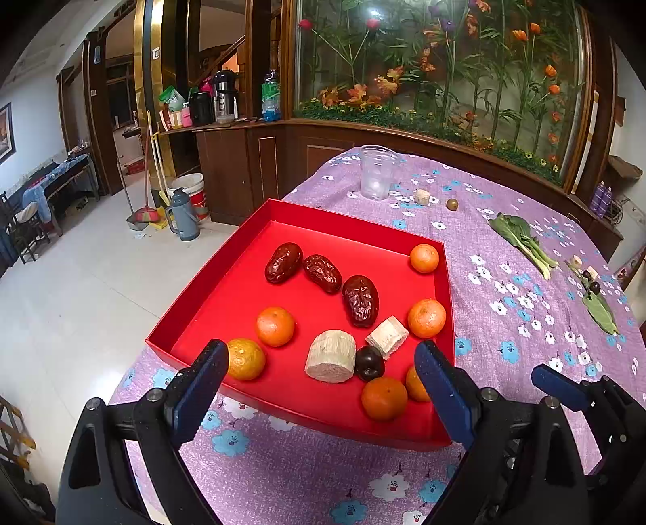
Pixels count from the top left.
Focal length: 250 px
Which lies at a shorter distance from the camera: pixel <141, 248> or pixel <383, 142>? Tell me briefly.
Pretty sure it's pixel <383, 142>.

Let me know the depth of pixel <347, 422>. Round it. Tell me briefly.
Somewhere near 0.16 m.

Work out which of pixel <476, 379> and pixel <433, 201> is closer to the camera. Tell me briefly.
pixel <476, 379>

